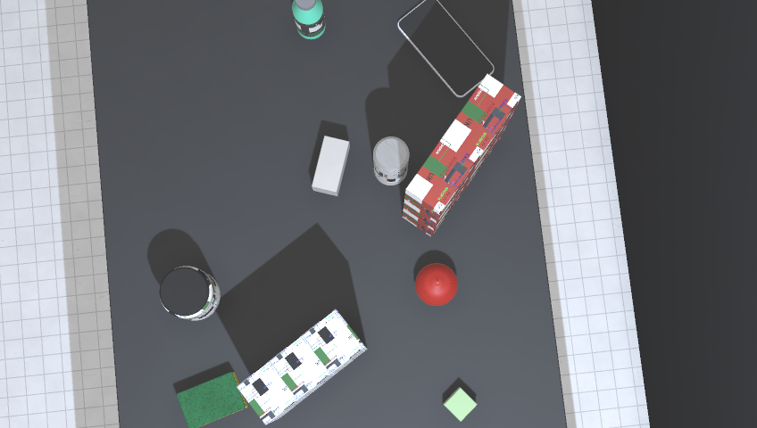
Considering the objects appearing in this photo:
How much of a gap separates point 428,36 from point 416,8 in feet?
0.161

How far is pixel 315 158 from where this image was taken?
5.930ft

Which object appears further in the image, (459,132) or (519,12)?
(519,12)

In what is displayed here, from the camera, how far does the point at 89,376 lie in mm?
2424

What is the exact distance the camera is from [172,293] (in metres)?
1.668

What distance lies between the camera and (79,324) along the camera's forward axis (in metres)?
2.438

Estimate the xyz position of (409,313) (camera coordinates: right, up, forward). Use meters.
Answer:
(0.048, -0.154, 1.774)

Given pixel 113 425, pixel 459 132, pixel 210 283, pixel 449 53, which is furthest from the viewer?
pixel 113 425

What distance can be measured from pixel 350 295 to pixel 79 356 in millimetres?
897

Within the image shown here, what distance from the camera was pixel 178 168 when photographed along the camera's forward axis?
1806mm

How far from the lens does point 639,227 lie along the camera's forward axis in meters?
2.305

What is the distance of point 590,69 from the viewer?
2.508 metres

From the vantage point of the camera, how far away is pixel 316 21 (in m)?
1.754

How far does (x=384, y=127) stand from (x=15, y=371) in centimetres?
109.7

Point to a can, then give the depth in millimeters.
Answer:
(390, 160), 1670 millimeters

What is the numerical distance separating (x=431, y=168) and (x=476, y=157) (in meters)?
0.061

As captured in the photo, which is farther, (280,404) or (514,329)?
(514,329)

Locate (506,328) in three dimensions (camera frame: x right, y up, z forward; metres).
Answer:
(0.198, -0.177, 1.771)
